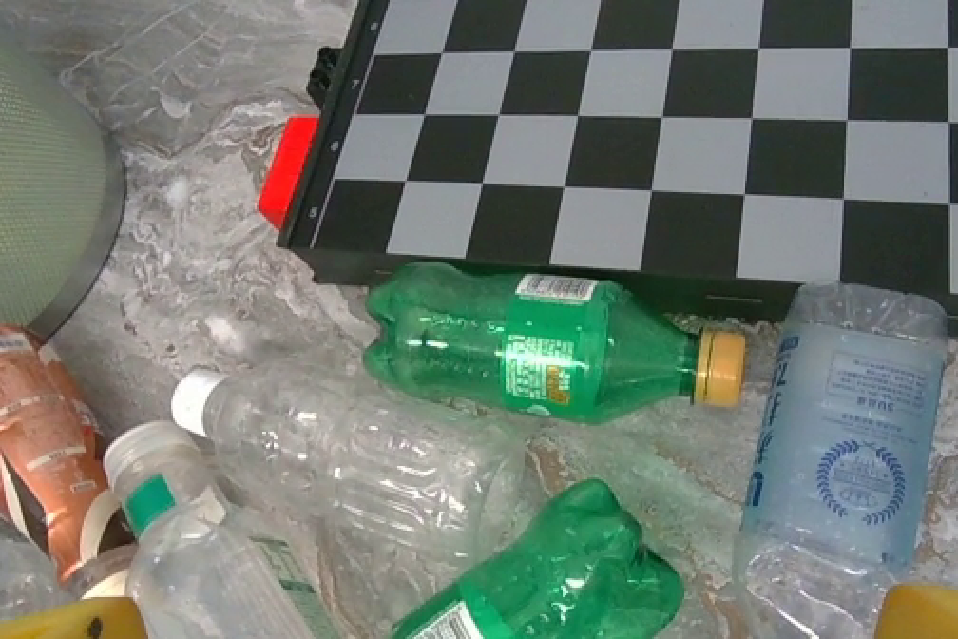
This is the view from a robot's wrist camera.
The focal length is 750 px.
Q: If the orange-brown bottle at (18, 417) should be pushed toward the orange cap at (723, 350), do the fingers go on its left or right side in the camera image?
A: left
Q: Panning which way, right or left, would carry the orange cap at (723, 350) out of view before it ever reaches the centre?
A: left
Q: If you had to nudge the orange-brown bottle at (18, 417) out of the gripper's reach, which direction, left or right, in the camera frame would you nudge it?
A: left
